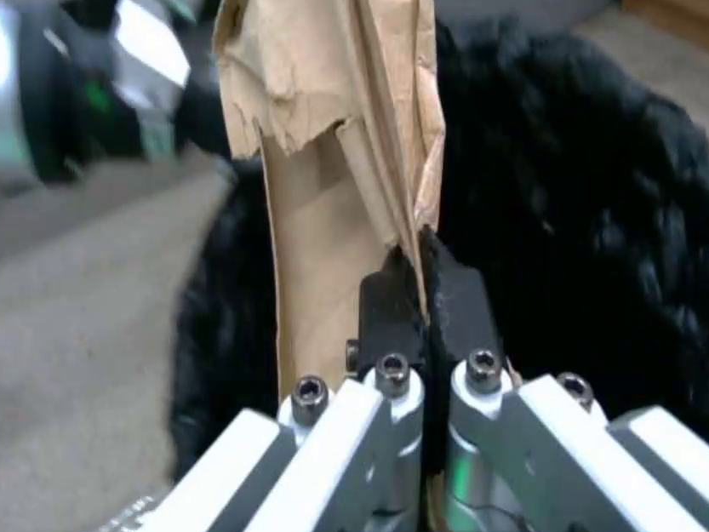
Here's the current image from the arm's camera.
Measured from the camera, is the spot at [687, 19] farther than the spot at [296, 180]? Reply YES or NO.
YES.

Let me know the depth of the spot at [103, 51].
Roughly 20.4 centimetres from the viewpoint.

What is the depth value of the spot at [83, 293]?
That's 68.2 centimetres.

